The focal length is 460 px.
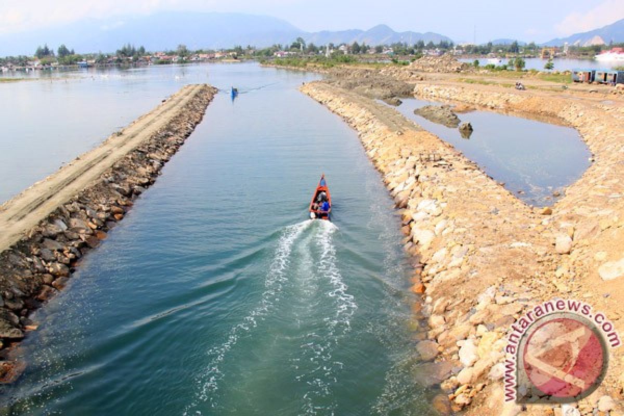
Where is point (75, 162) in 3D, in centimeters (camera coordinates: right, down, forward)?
(-1591, -306, 3072)

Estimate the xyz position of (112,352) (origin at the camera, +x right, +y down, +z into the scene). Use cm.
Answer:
(-578, 418, 1326)

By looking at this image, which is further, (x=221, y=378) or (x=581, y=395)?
(x=221, y=378)

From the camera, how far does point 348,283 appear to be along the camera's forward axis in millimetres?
16562

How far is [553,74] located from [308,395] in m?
78.9

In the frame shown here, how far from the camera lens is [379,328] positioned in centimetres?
1392

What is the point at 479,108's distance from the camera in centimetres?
5947

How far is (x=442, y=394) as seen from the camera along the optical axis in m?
11.1

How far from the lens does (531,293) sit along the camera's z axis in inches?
496

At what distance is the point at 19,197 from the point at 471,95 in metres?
57.2

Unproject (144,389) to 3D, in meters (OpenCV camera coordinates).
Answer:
(-4.38, 4.73, 11.93)

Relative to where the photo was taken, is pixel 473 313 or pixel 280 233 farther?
pixel 280 233

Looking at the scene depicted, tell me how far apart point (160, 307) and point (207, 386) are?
441cm

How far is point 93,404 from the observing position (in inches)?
449

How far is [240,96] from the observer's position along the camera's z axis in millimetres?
75000

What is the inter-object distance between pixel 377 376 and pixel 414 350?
152 centimetres

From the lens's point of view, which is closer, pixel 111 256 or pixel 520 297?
pixel 520 297

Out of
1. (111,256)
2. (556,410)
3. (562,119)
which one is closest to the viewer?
(556,410)

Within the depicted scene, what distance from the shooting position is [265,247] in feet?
63.6

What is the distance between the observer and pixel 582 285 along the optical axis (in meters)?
12.3

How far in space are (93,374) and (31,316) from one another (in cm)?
433

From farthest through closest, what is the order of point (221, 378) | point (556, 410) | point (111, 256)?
point (111, 256) > point (221, 378) > point (556, 410)

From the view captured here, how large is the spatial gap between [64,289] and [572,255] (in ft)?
57.0
